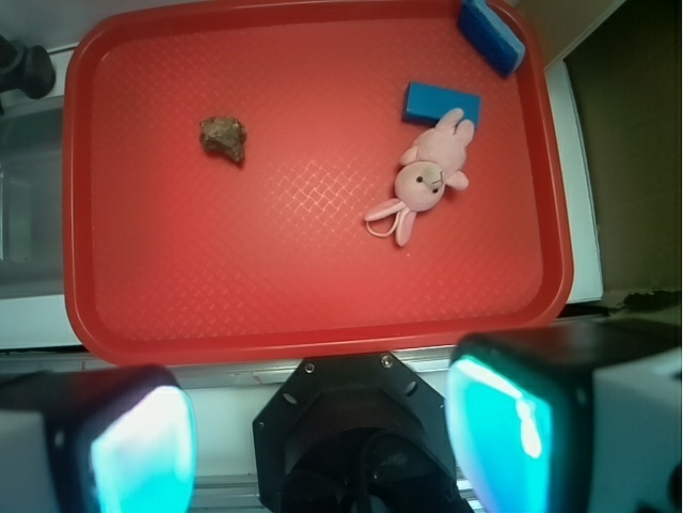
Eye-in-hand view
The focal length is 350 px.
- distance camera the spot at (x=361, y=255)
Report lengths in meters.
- 0.27 m
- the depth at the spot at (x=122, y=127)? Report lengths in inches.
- 11 in
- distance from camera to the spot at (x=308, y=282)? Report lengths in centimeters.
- 27 cm
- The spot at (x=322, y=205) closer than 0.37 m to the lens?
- yep
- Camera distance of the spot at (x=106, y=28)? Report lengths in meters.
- 0.27 m
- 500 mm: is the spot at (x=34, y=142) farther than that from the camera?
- nope
